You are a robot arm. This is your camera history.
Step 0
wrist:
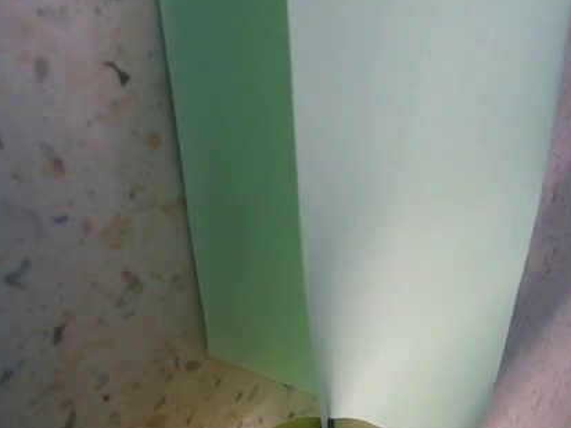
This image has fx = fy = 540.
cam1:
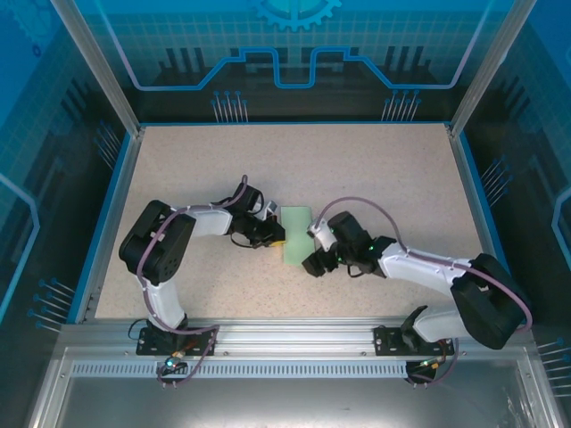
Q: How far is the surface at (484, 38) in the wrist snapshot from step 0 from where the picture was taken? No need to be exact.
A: 4 inches
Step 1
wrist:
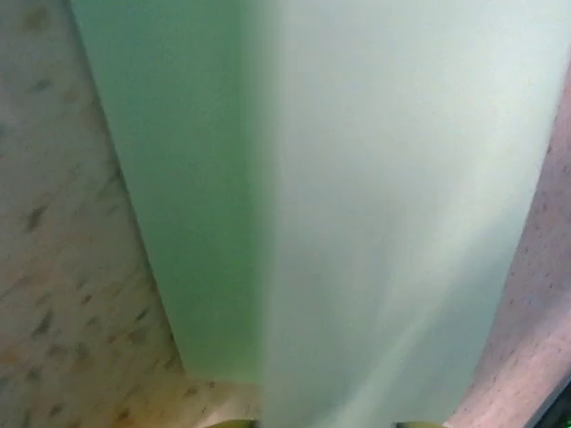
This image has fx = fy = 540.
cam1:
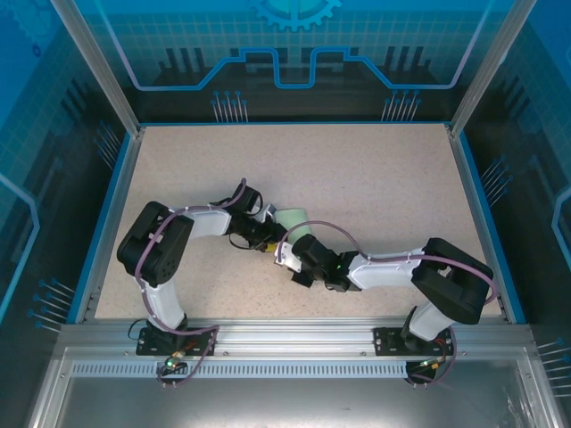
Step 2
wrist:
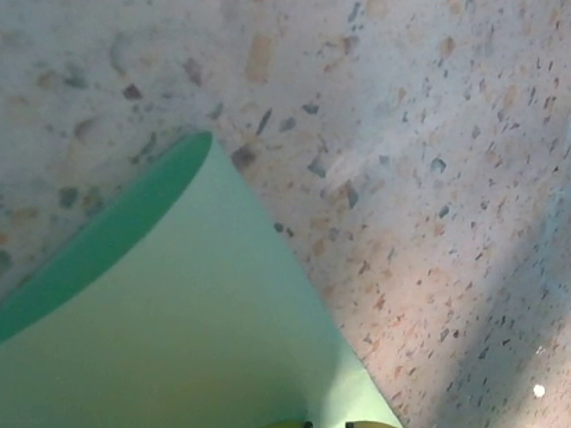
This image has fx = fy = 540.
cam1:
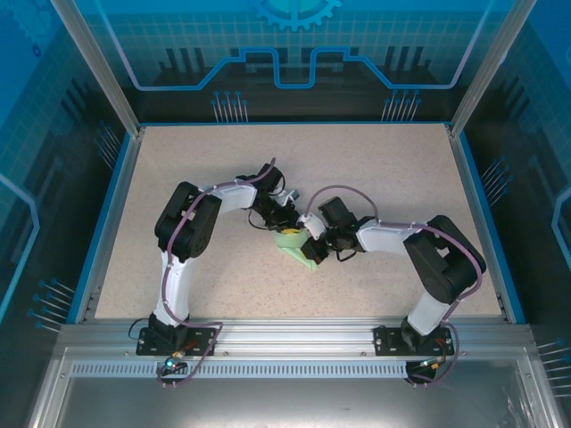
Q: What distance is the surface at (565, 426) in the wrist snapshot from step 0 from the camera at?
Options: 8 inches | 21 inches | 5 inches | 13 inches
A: 13 inches
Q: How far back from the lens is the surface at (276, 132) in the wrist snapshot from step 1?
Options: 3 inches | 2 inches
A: 3 inches
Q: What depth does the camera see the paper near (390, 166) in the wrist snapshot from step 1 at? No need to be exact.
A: 3 inches
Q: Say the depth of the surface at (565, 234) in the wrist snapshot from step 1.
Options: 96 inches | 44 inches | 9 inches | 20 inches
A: 9 inches
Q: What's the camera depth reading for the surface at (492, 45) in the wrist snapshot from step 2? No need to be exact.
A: 4 inches
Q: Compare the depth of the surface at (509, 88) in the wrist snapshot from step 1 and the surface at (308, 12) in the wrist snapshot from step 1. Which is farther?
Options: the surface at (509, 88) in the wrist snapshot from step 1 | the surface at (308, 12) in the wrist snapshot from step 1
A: the surface at (509, 88) in the wrist snapshot from step 1
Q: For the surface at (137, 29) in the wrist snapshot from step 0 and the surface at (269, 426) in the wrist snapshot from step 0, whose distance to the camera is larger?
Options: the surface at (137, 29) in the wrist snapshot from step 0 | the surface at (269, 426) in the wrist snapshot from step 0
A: the surface at (269, 426) in the wrist snapshot from step 0
